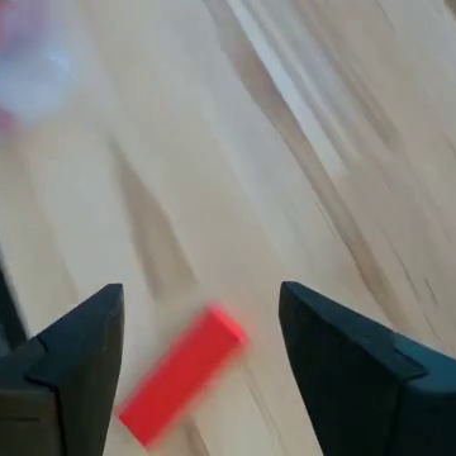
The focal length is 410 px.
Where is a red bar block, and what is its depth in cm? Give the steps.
Pixel: (212, 342)
Endpoints: (164, 360), (198, 392)
Size in the image = √((198 - 164)² + (392 - 360)²) = 47 px
Physical size ≈ 2.6 cm
Distance from the camera = focal length · physical size / size in the image = 410 · 2.6 / 47 = 22.7 cm
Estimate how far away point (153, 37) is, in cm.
26.8
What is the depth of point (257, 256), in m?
0.234
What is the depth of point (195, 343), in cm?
23.1
